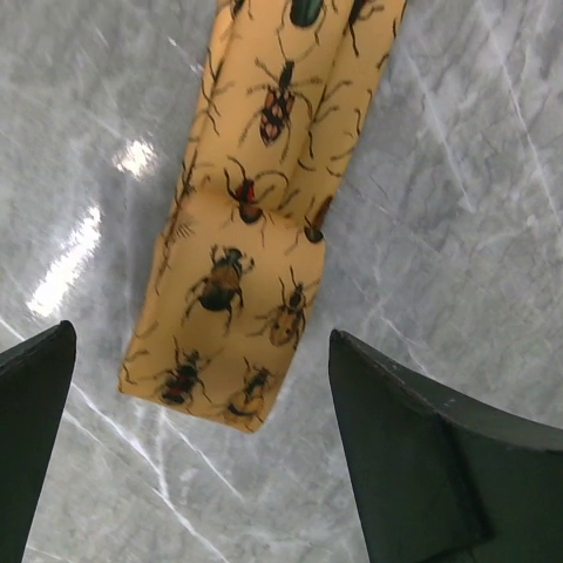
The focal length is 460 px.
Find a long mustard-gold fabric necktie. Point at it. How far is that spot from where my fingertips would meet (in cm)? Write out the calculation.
Where the fingertips would meet: pixel (200, 339), depth ~ 14.9 cm
Long mustard-gold fabric necktie: pixel (294, 67), depth ~ 15.0 cm
Ahead = object depth - fingertip depth = 15.0 - 14.9 = 0.1 cm
Right of the fingertips ~ 3.1 cm
Down from the fingertips ~ -8.9 cm
Straight-line distance = sqrt(ahead**2 + right**2 + down**2) = sqrt(0.1**2 + 3.1**2 + (-8.9)**2) = 9.4 cm
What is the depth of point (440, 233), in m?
0.18
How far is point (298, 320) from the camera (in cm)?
13.8
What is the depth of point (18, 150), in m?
0.17
